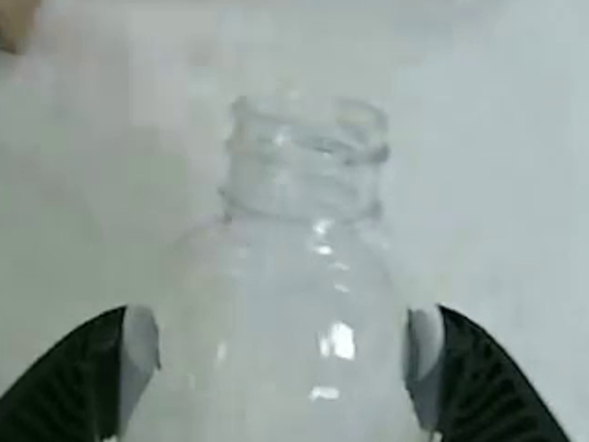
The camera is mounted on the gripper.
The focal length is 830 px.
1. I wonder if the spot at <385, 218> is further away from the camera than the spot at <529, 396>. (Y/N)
Y
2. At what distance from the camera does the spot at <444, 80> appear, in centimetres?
21.3
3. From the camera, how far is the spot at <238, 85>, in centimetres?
20.8
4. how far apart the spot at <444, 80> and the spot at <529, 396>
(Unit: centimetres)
11.9
